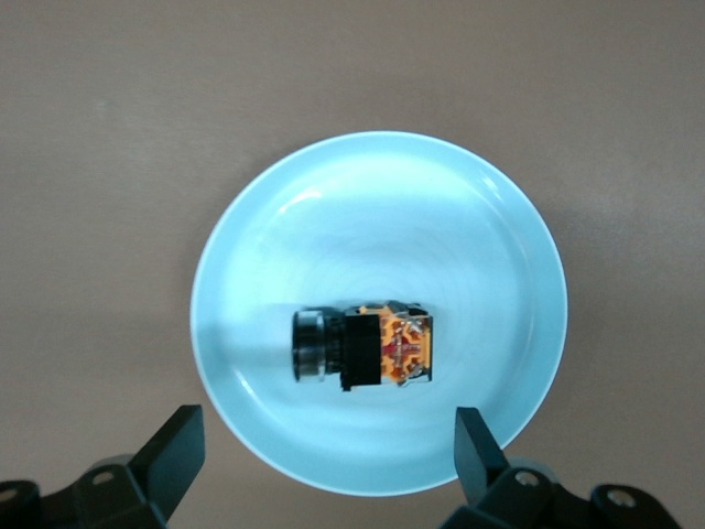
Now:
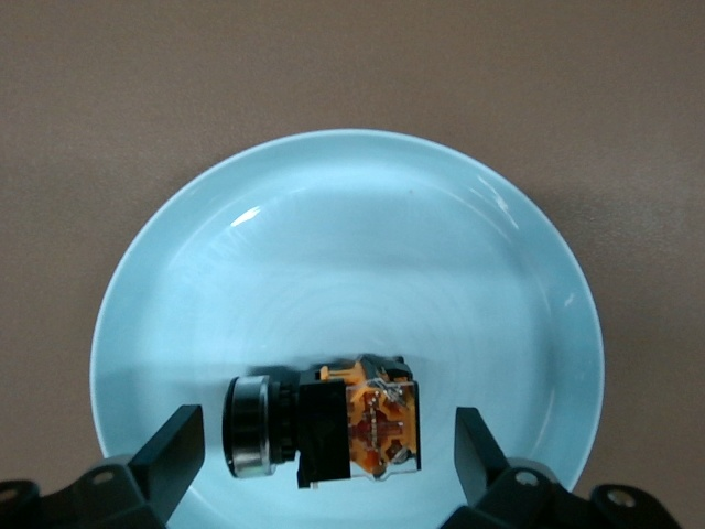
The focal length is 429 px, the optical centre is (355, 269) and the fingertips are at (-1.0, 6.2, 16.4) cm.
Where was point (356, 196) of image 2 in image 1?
[390, 182]
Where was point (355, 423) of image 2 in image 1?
[386, 344]
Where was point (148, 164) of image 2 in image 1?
[235, 150]
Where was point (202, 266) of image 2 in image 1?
[271, 228]
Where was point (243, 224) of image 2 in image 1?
[305, 199]
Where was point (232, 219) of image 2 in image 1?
[297, 194]
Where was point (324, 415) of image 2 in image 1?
[363, 338]
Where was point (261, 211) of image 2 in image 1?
[319, 188]
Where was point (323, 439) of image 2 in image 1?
[362, 356]
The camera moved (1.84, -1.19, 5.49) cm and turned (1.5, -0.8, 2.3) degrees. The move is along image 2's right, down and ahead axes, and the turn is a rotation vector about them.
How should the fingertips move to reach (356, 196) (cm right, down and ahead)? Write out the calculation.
In image 1: (390, 182)
Lens distortion: small
Without the rotation = (390, 182) rotated by (-1.5, 0.8, -2.3) degrees = (393, 192)
Disparity in x = 393 - 356 = 37 px
Pixels from centre = 393 - 355 = 38 px
Depth = (focal length * move right - pixels from centre * move ahead) / disparity = (429 * 1.84 - 38 * 5.49) / 37 = (789.36 - 208.62) / 37 = 580.74 / 37 = 15.7 cm
Right of the camera = (x - centre x) * depth / focal length = (356 - 355) * 15.7 / 429 = 0.0 cm
Down from the camera = (y - centre y) * depth / focal length = (196 - 269) * 15.7 / 429 = -2.7 cm
From the fingertips = (right, down, depth) - fingertips = (0.0, -2.7, 15.7) - (-1.0, 6.2, 16.4) = (1.0, -8.9, -0.7) cm
Would closing now pinch that exact spot? no
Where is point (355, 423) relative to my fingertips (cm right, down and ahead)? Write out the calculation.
In image 1: (386, 344)
Lens distortion: small
Without the rotation = (386, 344) rotated by (-1.5, 0.8, -2.3) degrees = (395, 354)
Disparity in y = 354 - 423 = -69 px
Pixels from centre = 354 - 269 = 85 px
Depth = (focal length * move down - pixels from centre * move ahead) / disparity = (429 * (-1.19) - 85 * 5.49) / (-69) = (-510.51 - 466.65) / (-69) = -977.16 / (-69) = 14.2 cm
Right of the camera = (x - centre x) * depth / focal length = (355 - 355) * 14.2 / 429 = 0.0 cm
Down from the camera = (y - centre y) * depth / focal length = (423 - 269) * 14.2 / 429 = 5.1 cm
From the fingertips = (right, down, depth) - fingertips = (0.0, 5.1, 14.2) - (-1.0, 6.2, 16.4) = (1.0, -1.1, -2.2) cm
Would closing now pinch that exact spot? maybe
